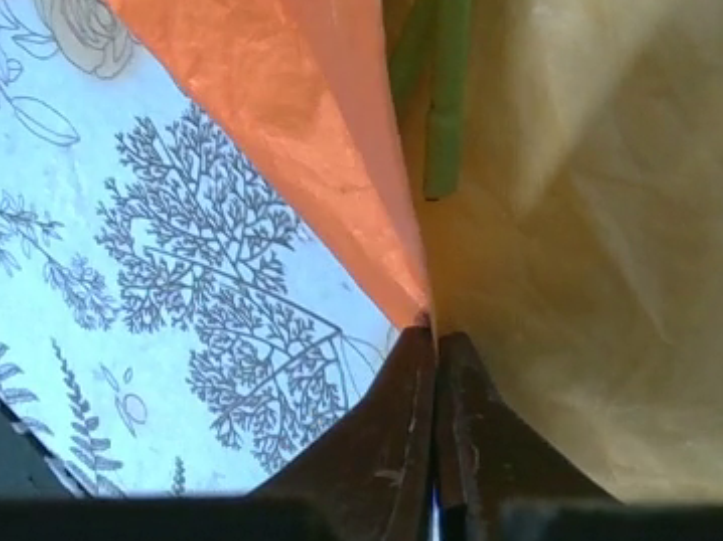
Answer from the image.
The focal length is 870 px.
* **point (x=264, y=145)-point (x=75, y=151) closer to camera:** Point (x=264, y=145)
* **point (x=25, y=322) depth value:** 0.221 m
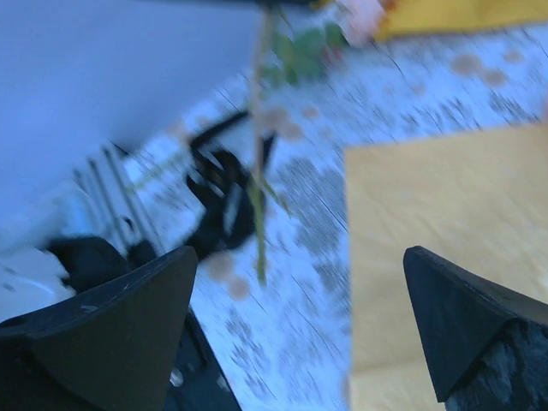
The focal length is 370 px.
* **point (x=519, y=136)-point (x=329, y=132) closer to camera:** Point (x=519, y=136)
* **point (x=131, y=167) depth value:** 0.593 m
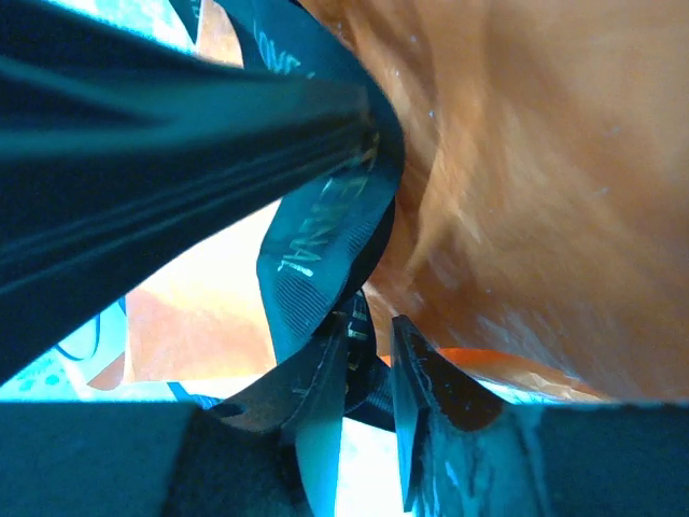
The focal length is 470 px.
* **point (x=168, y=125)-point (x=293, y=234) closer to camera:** Point (x=168, y=125)
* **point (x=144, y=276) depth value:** 0.070 m
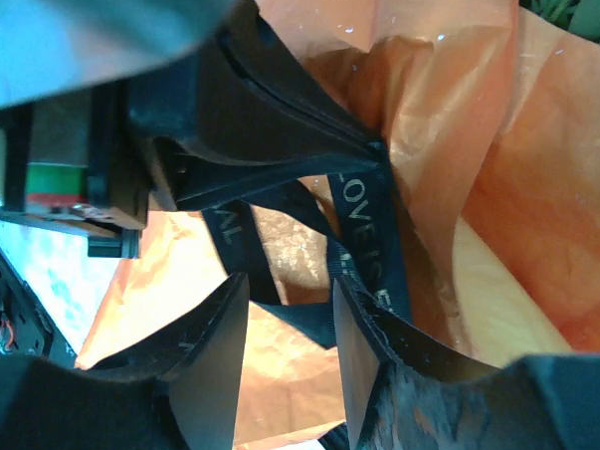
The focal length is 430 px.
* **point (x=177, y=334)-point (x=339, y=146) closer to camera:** Point (x=177, y=334)
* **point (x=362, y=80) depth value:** 0.141 m
